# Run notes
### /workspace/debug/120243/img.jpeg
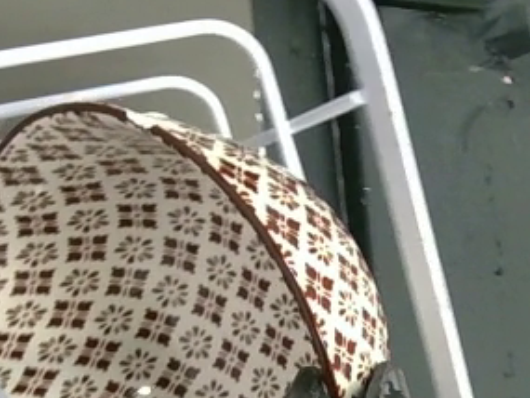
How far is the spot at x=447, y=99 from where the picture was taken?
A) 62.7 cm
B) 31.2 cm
B
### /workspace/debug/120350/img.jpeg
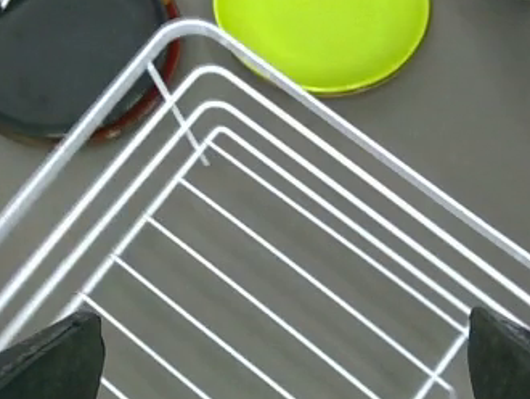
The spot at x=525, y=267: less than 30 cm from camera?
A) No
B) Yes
A
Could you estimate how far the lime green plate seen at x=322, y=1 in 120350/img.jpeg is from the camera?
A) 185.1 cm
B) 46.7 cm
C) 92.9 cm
B
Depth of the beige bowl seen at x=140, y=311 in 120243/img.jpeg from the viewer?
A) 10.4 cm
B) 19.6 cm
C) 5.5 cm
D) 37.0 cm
B
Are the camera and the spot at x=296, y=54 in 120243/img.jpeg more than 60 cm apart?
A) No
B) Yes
A
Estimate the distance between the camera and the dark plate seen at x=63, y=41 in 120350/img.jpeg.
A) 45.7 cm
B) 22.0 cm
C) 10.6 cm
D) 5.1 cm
A
